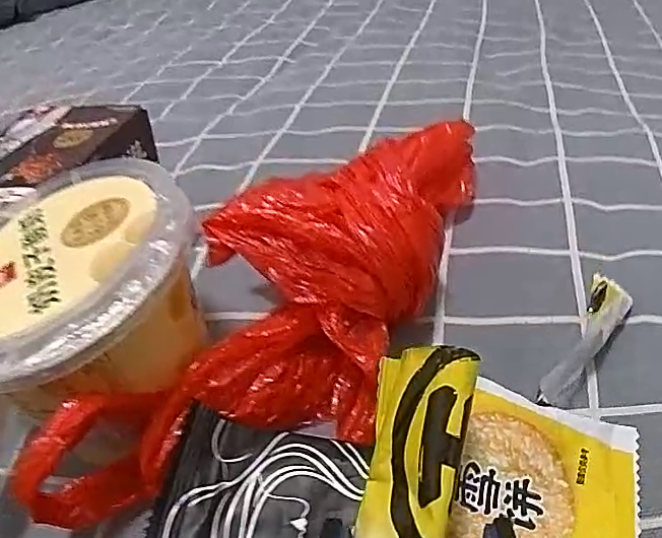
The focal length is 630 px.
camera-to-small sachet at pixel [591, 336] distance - 19.0 centimetres.
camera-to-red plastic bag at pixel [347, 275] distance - 17.9 centimetres.
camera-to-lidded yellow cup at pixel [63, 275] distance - 16.0 centimetres.
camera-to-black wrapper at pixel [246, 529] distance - 15.2 centimetres.
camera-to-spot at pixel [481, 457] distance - 12.0 centimetres.
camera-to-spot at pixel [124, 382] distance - 16.0 centimetres.
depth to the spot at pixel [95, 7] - 78.7 centimetres.
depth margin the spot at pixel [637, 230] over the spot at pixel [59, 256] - 6.4 centimetres.
